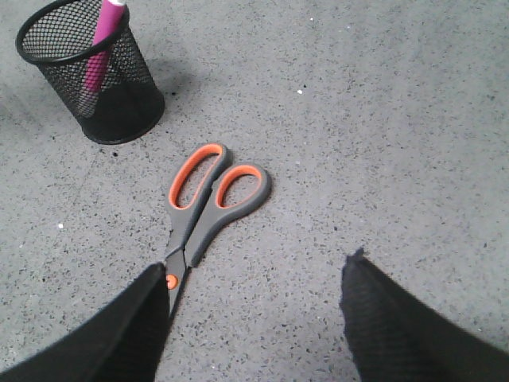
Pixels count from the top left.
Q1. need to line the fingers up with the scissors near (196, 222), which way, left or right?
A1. Left.

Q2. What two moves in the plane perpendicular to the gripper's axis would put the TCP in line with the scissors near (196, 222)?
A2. 1.7 in to the left, then 2.3 in down.

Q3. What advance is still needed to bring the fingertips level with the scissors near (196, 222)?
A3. 6.4 in.

